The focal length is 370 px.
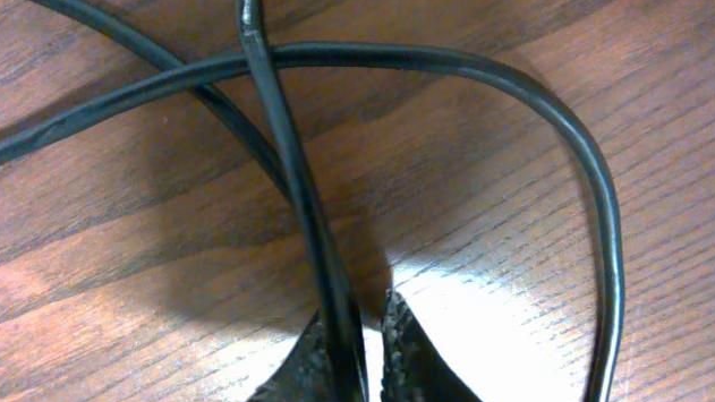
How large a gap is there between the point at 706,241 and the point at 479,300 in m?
0.062

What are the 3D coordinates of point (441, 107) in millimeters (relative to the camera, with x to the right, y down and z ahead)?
(20, -22, 87)

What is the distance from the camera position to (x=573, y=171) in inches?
3.62

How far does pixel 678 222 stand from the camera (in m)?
0.096

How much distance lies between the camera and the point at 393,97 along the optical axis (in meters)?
0.086

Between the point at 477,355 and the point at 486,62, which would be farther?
the point at 477,355

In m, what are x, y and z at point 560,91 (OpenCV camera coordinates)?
(0.048, -0.026, 0.087)

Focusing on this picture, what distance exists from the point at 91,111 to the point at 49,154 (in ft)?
0.052

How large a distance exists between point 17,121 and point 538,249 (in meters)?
0.131

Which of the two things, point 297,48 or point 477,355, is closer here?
point 297,48

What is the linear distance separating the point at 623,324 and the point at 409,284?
6.2 centimetres

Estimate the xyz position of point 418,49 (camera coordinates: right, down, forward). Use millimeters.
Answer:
(14, -34, 82)

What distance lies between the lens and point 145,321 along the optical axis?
9.7 cm

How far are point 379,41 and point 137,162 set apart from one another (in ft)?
0.210

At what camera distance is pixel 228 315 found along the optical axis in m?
0.098

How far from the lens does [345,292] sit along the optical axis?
0.089 m

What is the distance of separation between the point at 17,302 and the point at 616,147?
158 millimetres

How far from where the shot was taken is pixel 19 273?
0.093 meters

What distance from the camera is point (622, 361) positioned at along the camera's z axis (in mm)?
106

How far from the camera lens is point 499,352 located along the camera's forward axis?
103 mm
